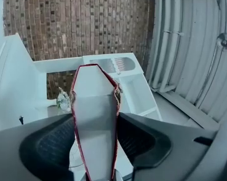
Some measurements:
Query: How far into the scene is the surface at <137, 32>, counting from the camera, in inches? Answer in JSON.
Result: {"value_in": 53.7}
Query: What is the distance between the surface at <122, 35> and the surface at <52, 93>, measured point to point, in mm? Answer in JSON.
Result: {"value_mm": 1398}
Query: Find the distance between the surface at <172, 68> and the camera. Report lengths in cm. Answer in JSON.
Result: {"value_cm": 178.6}
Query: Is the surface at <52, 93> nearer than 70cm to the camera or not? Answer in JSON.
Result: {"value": false}
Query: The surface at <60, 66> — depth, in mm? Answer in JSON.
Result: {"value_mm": 907}
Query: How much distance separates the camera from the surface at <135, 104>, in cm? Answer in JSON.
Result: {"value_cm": 125.3}
